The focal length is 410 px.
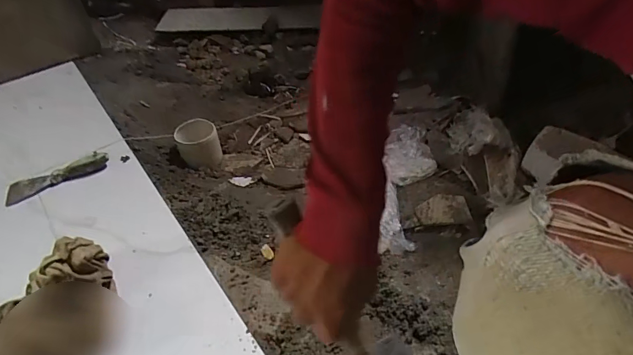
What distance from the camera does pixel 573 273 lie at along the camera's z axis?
15.6cm

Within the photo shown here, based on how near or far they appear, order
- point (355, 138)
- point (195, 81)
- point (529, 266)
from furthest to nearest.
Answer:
point (195, 81) > point (355, 138) > point (529, 266)

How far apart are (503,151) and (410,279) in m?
0.380

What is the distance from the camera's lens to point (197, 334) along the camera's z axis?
545 mm

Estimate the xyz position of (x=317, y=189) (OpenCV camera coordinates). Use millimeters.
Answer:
(1, 10, 324)

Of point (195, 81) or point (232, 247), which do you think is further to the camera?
point (195, 81)

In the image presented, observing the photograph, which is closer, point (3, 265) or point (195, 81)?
point (3, 265)

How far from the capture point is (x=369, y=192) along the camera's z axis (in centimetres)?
31.5

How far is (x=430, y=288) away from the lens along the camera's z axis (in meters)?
0.624

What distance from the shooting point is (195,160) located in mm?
936

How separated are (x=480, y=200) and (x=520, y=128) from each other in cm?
32.8

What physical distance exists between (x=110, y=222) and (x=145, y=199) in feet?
0.247

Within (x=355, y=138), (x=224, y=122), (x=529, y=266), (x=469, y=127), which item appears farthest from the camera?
(x=224, y=122)

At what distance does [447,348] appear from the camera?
55.7 cm

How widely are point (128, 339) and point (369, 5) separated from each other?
1.655ft

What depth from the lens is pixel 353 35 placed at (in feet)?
0.977

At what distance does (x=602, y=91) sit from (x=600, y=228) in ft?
3.205

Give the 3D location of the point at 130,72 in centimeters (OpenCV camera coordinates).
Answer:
(-54.7, -31.0, 121.4)

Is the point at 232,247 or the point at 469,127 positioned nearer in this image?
the point at 232,247

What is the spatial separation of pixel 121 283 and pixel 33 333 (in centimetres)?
12.1

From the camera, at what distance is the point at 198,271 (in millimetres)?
623

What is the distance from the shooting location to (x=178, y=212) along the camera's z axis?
0.735 m

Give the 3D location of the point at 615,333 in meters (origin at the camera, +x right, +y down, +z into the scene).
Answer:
(0.104, 0.054, 0.143)
